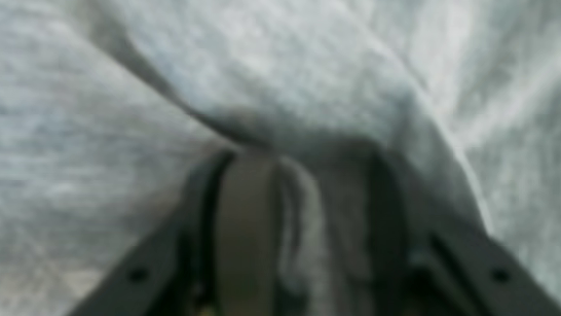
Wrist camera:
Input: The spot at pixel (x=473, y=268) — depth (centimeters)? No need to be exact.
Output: 8 centimeters.
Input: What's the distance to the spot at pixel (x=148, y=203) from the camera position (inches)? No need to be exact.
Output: 5 inches.
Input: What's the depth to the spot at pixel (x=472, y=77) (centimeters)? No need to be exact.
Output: 10 centimeters.
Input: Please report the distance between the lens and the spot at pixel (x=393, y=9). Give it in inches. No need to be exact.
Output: 4 inches.
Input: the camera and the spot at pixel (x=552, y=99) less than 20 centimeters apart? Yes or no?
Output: Yes.
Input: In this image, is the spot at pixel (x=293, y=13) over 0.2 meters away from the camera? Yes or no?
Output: No.
